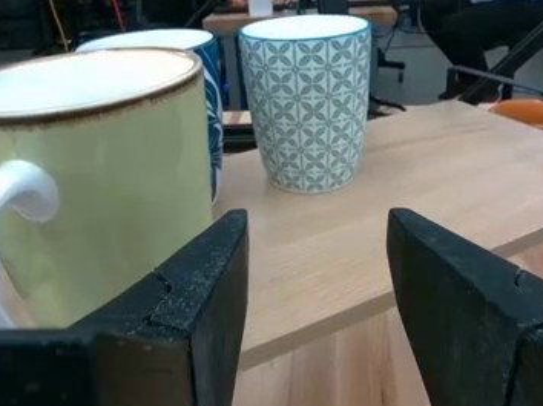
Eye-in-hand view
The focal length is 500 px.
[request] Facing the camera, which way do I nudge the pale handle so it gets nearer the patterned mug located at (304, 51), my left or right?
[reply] Left.
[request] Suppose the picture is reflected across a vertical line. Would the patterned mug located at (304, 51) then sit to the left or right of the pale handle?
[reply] Left.
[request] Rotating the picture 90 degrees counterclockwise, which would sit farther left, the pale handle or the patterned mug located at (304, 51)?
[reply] The patterned mug.
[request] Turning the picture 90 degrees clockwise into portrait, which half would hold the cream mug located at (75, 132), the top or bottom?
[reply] Top.
